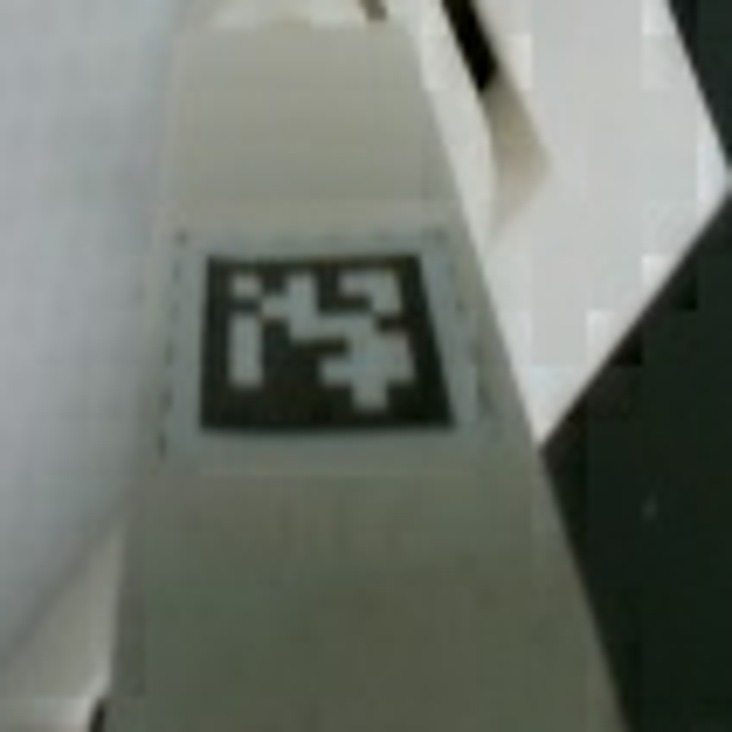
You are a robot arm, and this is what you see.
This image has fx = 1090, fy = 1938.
I want to know how far point (714, 189) is from point (583, 3). Give it in millimeters. Return JSON.
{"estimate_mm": 27}
I want to know how far point (714, 286) is from point (694, 666). Give it in millimeters. Return JSON.
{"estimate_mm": 44}
I want to know how far point (645, 169) is from point (93, 514). Give it in millimeters. Return JSON.
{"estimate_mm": 95}
